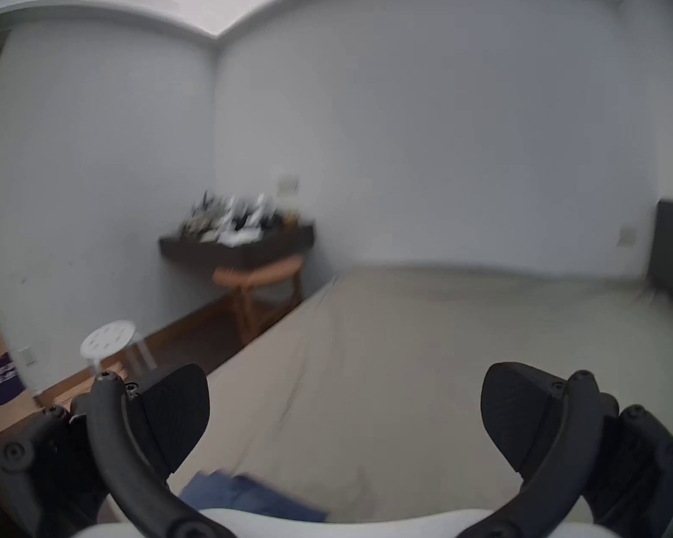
(1) How distant is pixel (487, 315) from pixel (267, 350), in feet? Round it. Don't use digits.
Solution: Three feet
(2) Which of pixel (261, 182) and pixel (511, 343) is at the front, depth-wise?
Solution: Pixel (511, 343)
(3) Which of pixel (361, 153) and pixel (487, 315) is the camera farther from?
Solution: Pixel (361, 153)
(4) From where the camera stands, is pixel (267, 350) or pixel (317, 217) closer?
Solution: Pixel (267, 350)
(5) Can you estimate how far pixel (317, 217) is from pixel (511, 343), in feet? Round it. Don't use digits.
Solution: Four feet
(6) Checking: how far is pixel (186, 86) from my camera right now, in feet? Round it. Don't use digits.
Solution: Four feet
(7) What is the distance between pixel (261, 182) and pixel (186, 86), measured point to point, in feet? Round it. Don't use digits.
Solution: Four feet
